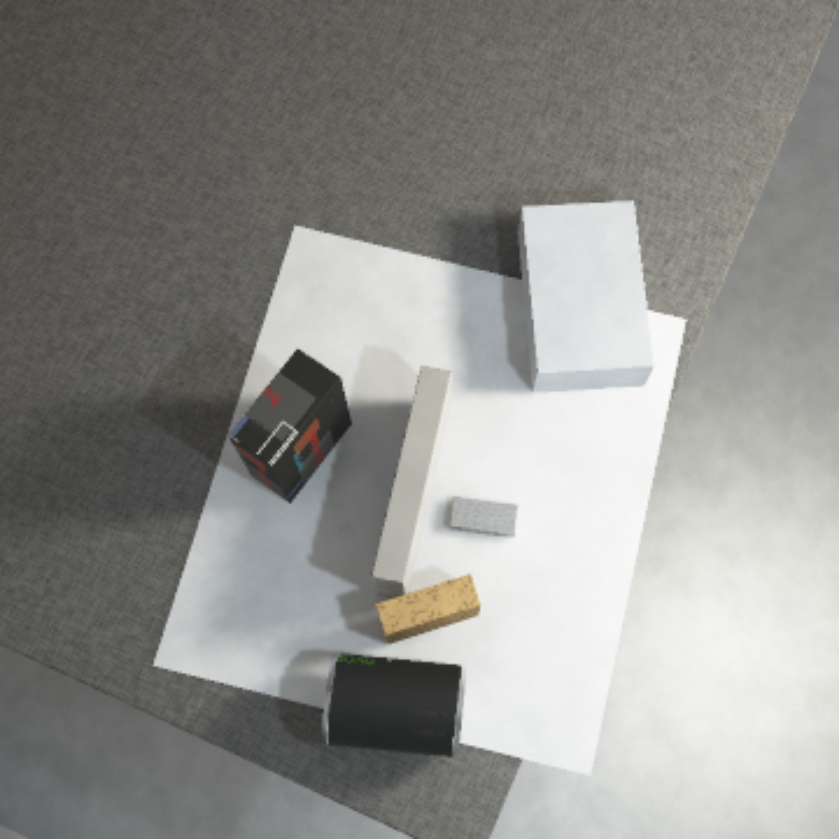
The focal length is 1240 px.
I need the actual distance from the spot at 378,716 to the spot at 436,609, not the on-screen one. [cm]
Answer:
10
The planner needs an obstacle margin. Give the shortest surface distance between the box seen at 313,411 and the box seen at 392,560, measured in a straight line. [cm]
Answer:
6
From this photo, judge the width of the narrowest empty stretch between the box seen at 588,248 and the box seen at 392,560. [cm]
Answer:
8
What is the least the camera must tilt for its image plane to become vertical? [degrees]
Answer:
73
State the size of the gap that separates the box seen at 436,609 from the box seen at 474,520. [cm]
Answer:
5
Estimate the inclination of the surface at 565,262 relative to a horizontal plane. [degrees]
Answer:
0
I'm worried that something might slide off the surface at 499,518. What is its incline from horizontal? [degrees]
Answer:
1
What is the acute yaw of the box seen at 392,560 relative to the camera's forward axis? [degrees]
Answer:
16
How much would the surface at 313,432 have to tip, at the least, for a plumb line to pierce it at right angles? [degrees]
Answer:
89
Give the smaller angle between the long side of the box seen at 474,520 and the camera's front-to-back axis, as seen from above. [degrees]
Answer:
79
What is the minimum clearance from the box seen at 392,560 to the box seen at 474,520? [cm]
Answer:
2
